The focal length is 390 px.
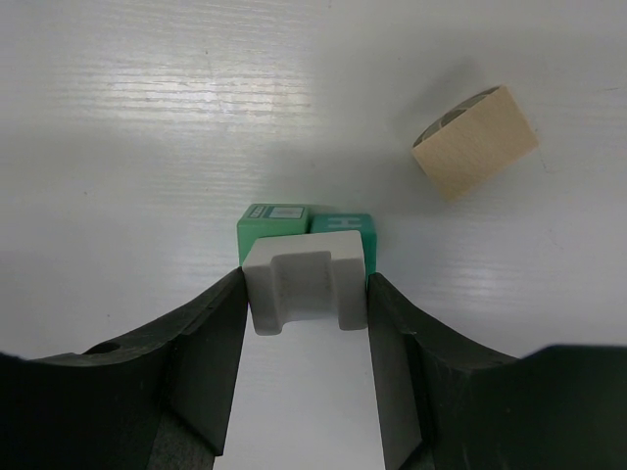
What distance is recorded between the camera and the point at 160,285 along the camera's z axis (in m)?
0.208

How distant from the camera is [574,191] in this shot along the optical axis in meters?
0.186

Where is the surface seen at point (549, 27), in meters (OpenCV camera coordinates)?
(0.097, -0.088, 0.163)

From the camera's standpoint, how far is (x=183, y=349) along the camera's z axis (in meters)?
0.078

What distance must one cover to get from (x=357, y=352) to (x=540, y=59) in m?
0.172

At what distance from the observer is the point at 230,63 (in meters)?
0.171

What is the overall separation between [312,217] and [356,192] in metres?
0.025

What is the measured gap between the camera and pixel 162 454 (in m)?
0.073

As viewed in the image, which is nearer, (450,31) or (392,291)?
(392,291)

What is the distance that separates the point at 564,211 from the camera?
18.9cm

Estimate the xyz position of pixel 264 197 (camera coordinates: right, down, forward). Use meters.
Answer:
(-0.029, -0.017, 0.191)

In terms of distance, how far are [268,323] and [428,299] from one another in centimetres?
10.2

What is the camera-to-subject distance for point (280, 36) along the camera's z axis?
0.547ft

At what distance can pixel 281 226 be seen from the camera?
16.5cm

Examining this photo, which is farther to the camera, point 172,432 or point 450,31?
point 450,31

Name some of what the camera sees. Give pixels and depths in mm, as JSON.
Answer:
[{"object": "white notched block", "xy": [307, 282], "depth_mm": 142}]

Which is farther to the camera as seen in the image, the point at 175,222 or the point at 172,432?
the point at 175,222

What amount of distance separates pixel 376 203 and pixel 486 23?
0.091 m
